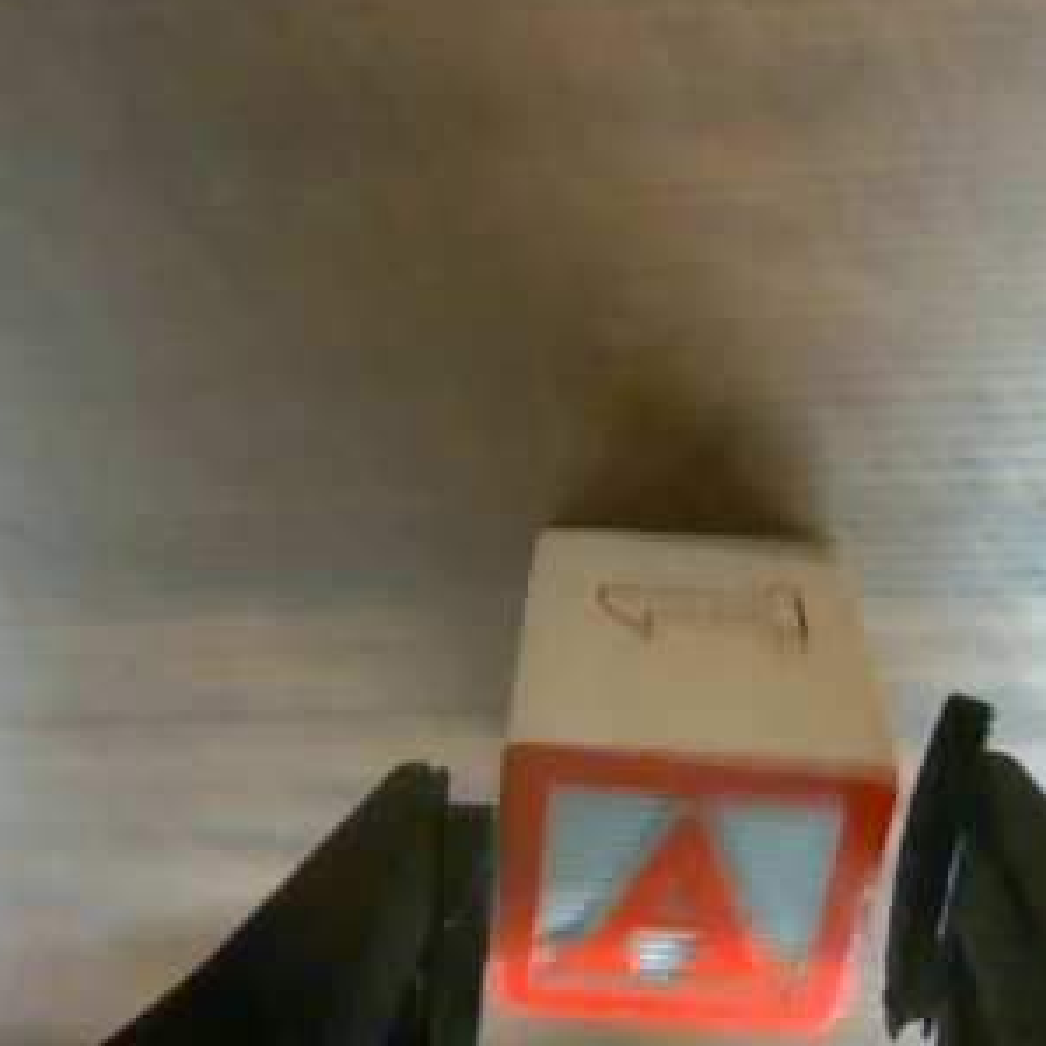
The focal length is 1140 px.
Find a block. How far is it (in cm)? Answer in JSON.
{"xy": [697, 764], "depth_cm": 7.9}
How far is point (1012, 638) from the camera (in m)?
0.116
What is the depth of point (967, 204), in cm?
9.7
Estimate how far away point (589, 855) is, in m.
0.079
